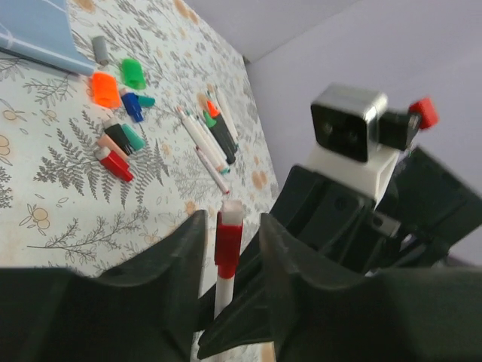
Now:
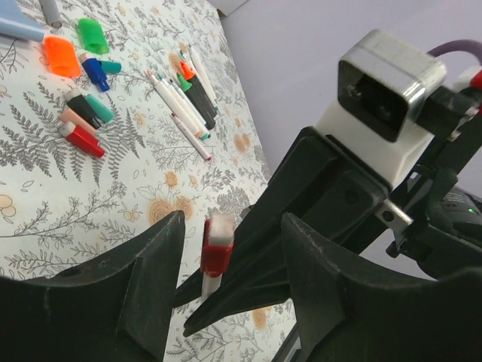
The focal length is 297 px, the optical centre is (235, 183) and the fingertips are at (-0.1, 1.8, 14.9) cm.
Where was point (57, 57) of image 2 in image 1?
[101, 90]
